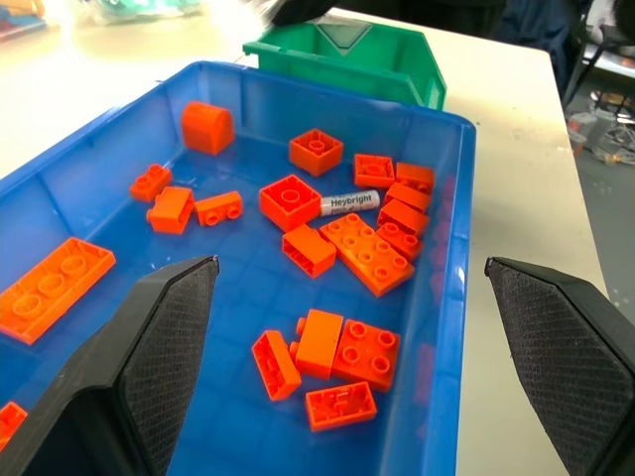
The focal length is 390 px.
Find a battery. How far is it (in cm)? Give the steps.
Pixel: (360, 200)
Edge pixels: (320, 207), (379, 198)
Apparent span = sqrt((379 - 320)**2 + (207 - 198)**2) = 60 px
Real span ~ 4.5 cm
Distance = focal length * real span / apparent span = 390 * 4.5 / 60 = 29.2 cm
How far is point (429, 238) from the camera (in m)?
0.245
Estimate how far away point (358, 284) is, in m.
0.240
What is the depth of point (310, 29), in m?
0.396
